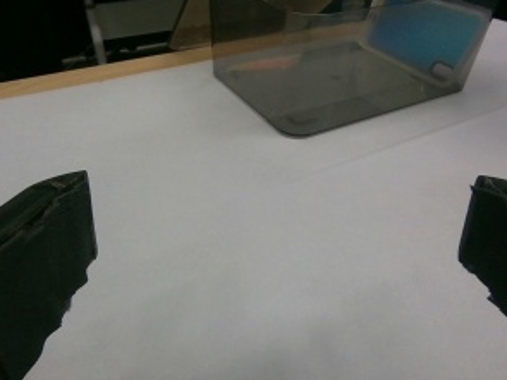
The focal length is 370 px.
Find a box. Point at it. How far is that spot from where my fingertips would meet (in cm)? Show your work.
Where the fingertips would meet: at (276, 195), depth ≈ 11.2 cm
Box: at (348, 42), depth ≈ 27.0 cm
Ahead = object depth − fingertip depth = 27.0 − 11.2 = 15.8 cm
Right of the fingertips ≈ 6.7 cm
Down from the fingertips ≈ -10.2 cm
Straight-line distance = √(ahead² + right² + down²) = √(15.8² + 6.7² + (-10.2)²) = 20.0 cm
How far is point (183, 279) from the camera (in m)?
0.198
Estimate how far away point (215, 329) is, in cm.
17.6
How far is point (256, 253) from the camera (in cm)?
21.3
